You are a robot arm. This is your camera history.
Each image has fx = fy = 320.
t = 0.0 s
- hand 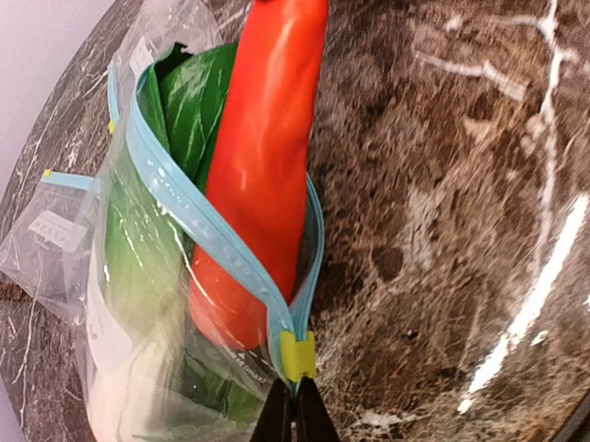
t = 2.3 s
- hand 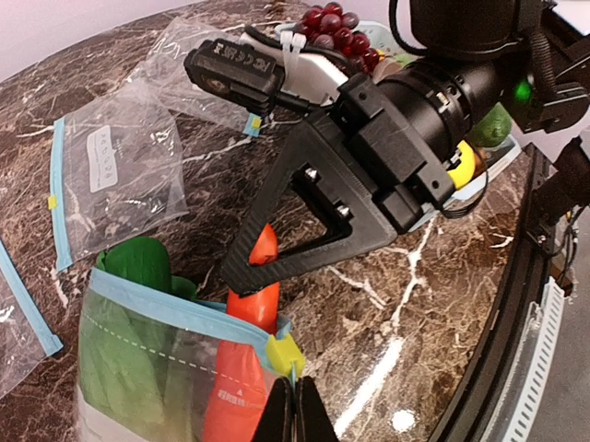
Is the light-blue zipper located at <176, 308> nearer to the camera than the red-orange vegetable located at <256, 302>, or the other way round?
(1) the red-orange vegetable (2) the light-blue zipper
(2)
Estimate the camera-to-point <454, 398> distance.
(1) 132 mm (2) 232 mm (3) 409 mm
(2)
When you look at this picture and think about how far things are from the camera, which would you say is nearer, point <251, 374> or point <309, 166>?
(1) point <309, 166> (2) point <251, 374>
(2)
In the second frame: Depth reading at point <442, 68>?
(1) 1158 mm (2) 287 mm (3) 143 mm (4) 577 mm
(3)
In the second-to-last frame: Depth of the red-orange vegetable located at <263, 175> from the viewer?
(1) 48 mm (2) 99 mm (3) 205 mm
(2)
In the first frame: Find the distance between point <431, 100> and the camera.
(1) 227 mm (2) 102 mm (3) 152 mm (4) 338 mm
(3)
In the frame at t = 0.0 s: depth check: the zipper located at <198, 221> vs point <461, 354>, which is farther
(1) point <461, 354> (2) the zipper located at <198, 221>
(1)
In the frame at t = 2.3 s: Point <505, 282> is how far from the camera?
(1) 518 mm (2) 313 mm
(2)
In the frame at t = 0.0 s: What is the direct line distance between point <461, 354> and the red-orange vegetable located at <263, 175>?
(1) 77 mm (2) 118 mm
(2)
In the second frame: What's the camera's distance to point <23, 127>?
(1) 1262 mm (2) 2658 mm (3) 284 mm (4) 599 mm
(3)
